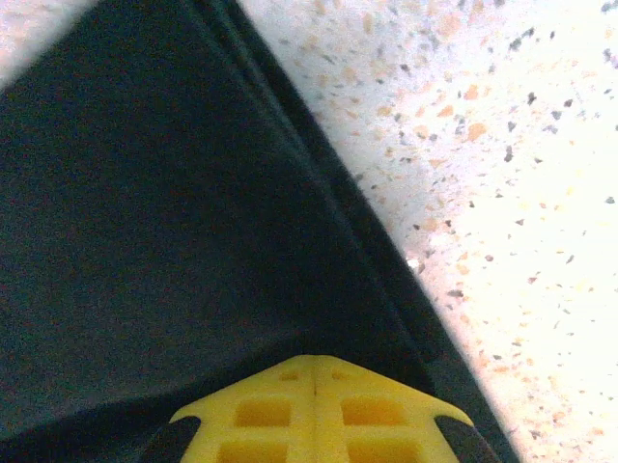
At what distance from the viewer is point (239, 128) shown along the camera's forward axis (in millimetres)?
84

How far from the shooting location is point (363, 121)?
88 mm

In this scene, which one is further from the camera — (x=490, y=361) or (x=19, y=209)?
(x=490, y=361)

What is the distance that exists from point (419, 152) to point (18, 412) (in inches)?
5.63

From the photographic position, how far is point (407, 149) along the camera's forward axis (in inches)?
3.56

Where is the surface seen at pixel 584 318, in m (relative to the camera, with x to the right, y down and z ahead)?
(0.079, 0.024, 0.108)

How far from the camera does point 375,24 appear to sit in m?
0.080

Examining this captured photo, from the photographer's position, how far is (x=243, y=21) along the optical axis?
0.264ft

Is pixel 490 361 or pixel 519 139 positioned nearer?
pixel 519 139

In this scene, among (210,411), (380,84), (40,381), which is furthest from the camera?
(40,381)

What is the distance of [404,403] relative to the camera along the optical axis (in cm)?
6.8

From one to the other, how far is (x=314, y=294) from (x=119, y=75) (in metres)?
0.067

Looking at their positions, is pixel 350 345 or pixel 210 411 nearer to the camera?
pixel 210 411

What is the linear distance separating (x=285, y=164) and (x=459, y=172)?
0.140 feet

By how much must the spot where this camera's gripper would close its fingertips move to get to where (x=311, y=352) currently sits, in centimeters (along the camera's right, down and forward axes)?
(-0.1, -0.3, 0.9)

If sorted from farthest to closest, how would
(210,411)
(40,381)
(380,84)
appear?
(40,381)
(380,84)
(210,411)

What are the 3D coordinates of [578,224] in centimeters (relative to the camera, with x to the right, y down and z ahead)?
(6.9, -0.3, 9.6)

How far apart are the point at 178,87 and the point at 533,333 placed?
0.116m

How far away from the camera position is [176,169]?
0.289 ft

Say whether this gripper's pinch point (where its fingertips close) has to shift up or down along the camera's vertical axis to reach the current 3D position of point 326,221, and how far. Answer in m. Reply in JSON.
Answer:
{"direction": "up", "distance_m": 0.038}

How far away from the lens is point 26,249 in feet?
0.317

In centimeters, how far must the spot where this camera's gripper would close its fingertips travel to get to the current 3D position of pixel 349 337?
1.3

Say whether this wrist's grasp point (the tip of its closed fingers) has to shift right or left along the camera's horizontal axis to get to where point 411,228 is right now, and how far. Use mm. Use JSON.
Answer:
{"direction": "right", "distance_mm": 25}

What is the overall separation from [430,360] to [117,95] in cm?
10.8

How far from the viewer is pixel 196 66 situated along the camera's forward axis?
0.262ft

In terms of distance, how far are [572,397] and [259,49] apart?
0.454 feet

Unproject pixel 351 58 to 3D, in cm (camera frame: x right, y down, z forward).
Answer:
(0.9, -3.9, 8.3)
